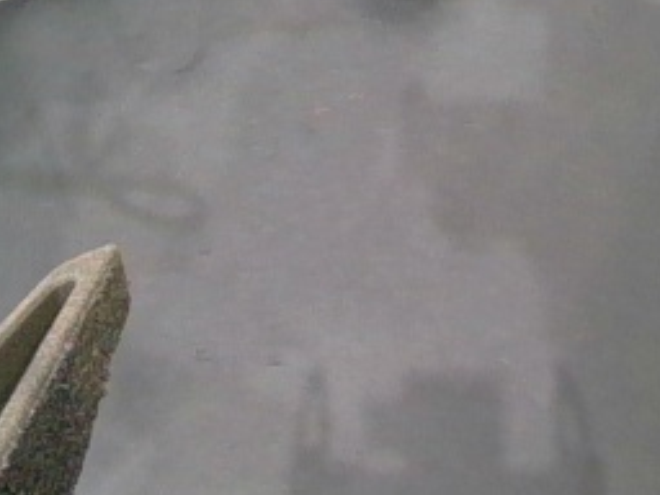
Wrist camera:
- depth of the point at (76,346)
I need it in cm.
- 10.7 cm
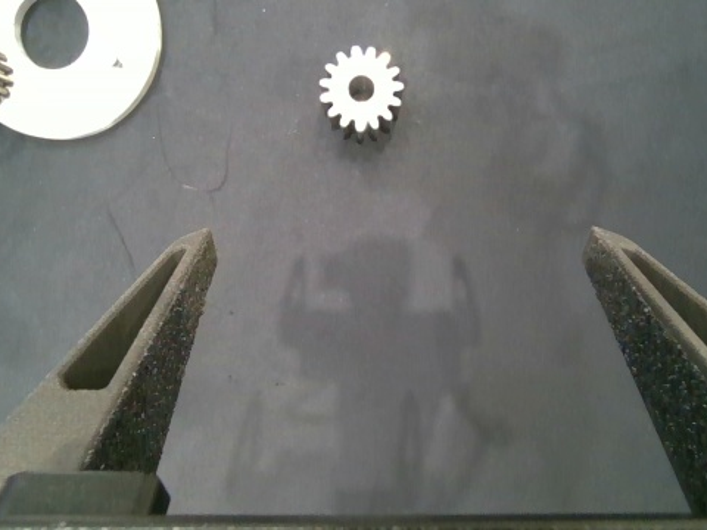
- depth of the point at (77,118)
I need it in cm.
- 31.1 cm
